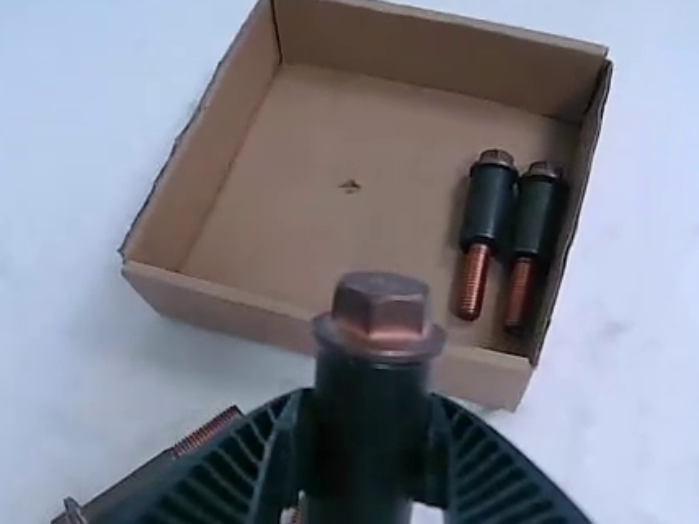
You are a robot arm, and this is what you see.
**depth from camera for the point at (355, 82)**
Roughly 36.1 cm

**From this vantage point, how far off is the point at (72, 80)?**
Roughly 39.2 cm

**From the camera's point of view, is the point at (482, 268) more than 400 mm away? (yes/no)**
No

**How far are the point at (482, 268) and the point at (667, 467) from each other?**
Roughly 10.0 cm

